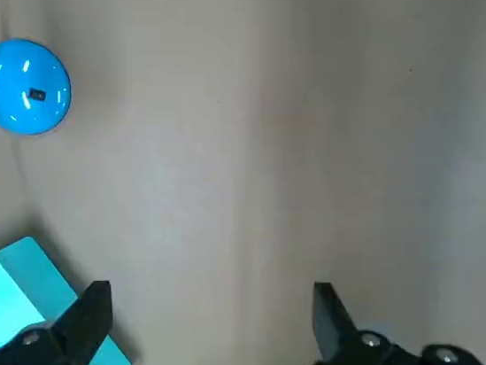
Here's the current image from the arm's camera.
- required lateral move for the screw at pixel (444, 354): right
